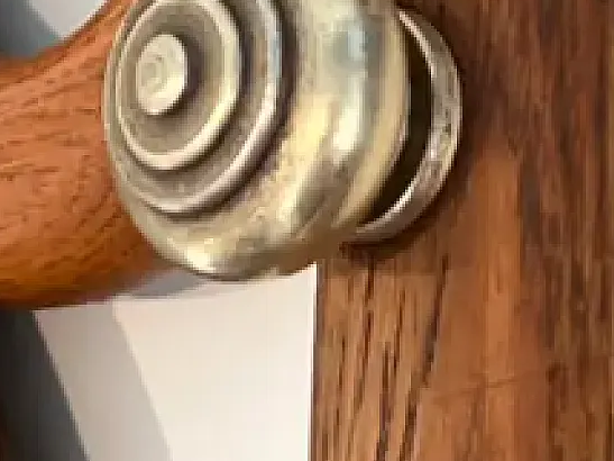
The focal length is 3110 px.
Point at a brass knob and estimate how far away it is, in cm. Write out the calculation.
Position in the image: (273, 105)
Opposite edges: (102, 113), (459, 93)
Size in pixels = √((459 - 102)² + (113 - 93)²) = 358 px
Physical size ≈ 3.1 cm
Distance from the camera = focal length · physical size / size in pixels = 3110 · 3.1 / 358 = 26.9 cm
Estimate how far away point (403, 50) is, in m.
0.273
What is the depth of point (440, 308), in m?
0.277
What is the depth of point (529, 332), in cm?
27.5
